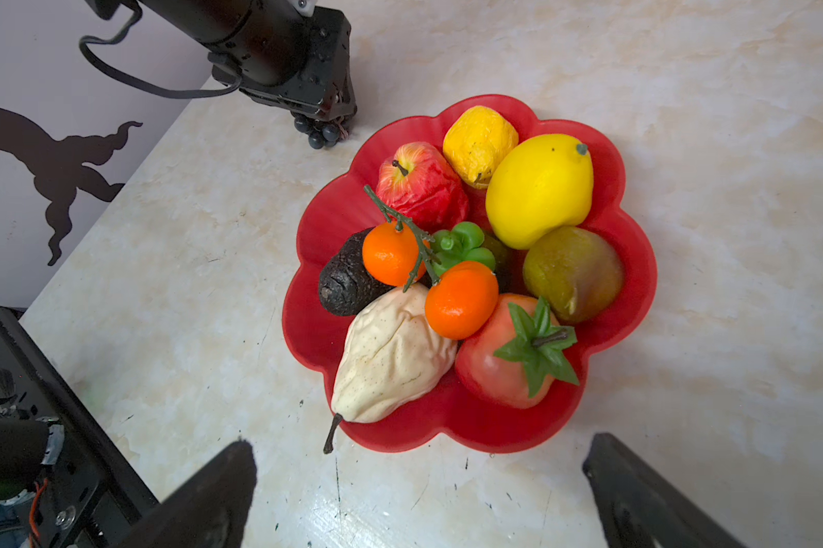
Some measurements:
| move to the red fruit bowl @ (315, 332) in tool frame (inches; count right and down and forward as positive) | (-3, 3, 6) |
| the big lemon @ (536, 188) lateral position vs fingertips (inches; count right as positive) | 3 |
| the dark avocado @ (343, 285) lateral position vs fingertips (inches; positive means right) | -2 |
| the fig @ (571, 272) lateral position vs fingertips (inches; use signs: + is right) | 3 |
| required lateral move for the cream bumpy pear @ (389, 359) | left |
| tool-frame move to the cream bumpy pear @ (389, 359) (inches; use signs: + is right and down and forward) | (-1, 2, 4) |
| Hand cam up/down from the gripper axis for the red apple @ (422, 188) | up |
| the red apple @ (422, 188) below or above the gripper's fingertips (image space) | above |
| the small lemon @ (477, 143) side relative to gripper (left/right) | right |
